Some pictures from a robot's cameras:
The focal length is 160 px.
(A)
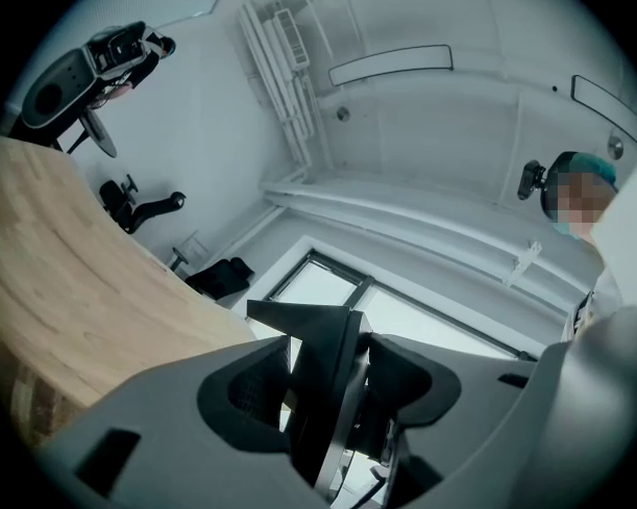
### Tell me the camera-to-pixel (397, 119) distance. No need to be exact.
1.5 m

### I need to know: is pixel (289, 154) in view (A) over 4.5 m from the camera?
no

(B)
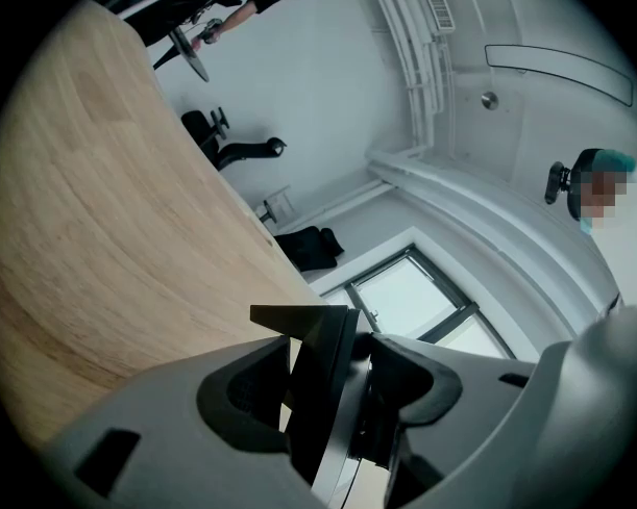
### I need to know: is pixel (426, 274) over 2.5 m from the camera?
no

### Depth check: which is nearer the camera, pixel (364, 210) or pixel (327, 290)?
pixel (327, 290)

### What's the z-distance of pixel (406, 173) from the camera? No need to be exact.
1.6 m

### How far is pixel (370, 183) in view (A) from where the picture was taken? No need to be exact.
2.2 m

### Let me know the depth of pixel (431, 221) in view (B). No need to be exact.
1.4 m

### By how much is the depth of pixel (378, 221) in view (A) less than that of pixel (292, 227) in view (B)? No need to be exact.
0.6 m

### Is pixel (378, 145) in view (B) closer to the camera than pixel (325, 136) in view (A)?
yes

